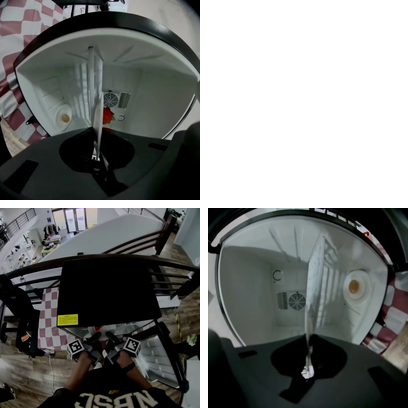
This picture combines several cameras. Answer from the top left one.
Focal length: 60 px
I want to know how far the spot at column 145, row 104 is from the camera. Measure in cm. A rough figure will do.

Looks like 20 cm.

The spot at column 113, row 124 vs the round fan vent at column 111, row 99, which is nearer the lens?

The round fan vent at column 111, row 99, I think.

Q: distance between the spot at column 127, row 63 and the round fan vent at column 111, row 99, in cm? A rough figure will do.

It comes to 17 cm.

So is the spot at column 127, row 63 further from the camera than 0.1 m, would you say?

Yes.

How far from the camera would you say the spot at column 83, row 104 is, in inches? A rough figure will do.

13 in, roughly.

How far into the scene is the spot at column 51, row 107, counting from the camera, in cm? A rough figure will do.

Close to 21 cm.

